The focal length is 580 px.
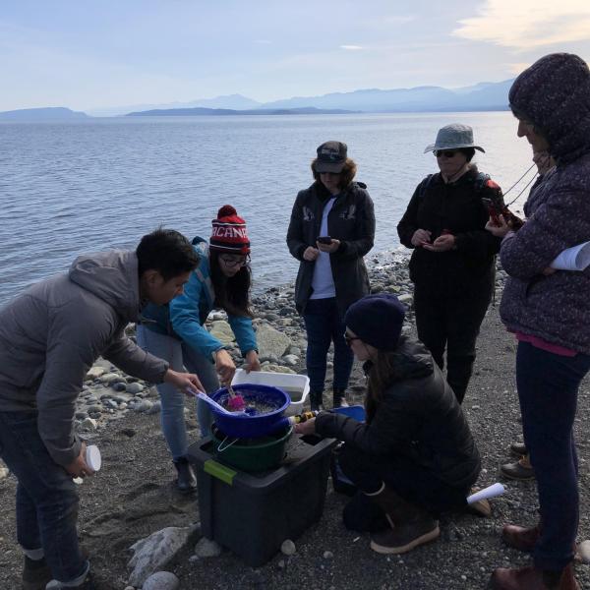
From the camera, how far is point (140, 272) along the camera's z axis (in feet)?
8.96

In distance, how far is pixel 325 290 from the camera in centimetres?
484

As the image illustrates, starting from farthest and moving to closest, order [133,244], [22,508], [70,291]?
[133,244] > [22,508] > [70,291]

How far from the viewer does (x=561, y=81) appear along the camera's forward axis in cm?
229

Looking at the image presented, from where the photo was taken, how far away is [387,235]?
17375mm

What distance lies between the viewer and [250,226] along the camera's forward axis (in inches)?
714

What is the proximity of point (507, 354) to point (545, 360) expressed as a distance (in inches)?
174

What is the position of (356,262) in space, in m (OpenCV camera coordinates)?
(0.50, -0.27, 4.80)

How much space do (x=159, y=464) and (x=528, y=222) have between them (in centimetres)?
349

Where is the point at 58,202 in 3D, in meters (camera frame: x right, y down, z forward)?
(-8.98, -3.53, 22.20)

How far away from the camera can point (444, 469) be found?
10.3 feet

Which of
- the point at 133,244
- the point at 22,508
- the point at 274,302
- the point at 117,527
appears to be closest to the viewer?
the point at 22,508

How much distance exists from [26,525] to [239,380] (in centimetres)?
161

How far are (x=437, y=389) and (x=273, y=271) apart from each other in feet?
34.9

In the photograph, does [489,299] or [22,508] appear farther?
[489,299]

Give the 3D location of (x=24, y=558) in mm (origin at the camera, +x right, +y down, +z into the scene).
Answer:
(-1652, 1604, 3566)

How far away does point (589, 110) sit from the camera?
90.6 inches

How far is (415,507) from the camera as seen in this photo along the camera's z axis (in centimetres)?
322

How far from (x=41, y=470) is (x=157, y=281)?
108cm

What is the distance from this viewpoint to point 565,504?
2578 mm

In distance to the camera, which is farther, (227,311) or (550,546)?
(227,311)

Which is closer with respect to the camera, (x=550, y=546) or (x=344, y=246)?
(x=550, y=546)

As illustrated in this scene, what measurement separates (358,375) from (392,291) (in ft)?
16.7
